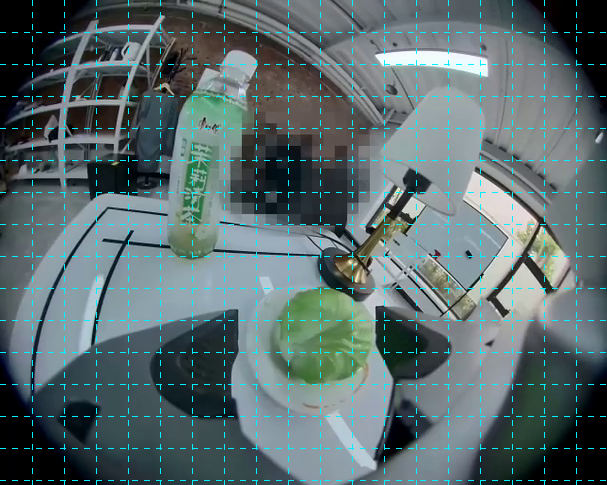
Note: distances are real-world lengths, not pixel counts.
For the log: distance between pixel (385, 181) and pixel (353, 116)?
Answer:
1.42 m
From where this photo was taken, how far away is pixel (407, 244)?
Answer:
1.83 m
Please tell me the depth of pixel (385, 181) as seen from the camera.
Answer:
2.37 m
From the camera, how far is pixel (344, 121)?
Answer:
2.21 m
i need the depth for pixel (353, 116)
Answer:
2.19 m
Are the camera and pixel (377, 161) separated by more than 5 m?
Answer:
no
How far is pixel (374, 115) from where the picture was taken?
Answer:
2.07 m
